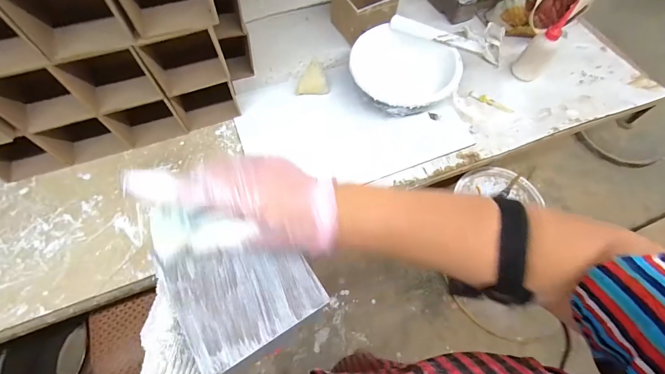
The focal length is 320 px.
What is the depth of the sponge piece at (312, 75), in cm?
70.2
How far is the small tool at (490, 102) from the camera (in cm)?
73.3
